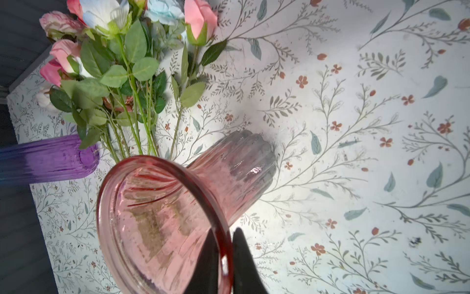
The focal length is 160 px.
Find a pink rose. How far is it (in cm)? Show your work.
Pixel: (199, 13)
Edge pixels: (185, 20), (217, 20)
Size in the image = 217 - 185 = 32 px
Physical size ~ 5.2 cm
Distance from the camera = focal length * physical size / size in the image = 160 * 5.2 / 32 = 26.0 cm
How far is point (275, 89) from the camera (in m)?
0.266
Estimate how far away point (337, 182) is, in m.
0.247
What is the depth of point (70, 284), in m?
0.538
